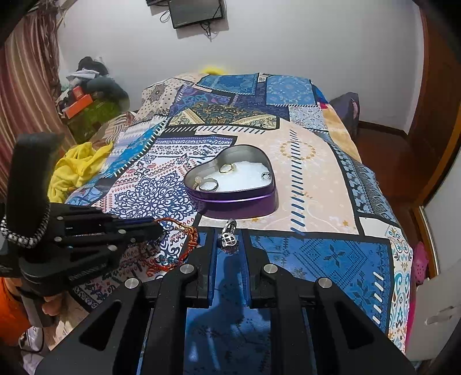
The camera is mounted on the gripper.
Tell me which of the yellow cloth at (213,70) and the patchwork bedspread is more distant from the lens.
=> The yellow cloth
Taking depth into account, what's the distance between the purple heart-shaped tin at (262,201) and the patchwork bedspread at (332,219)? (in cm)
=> ~7 centimetres
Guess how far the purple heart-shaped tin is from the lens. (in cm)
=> ~16 centimetres
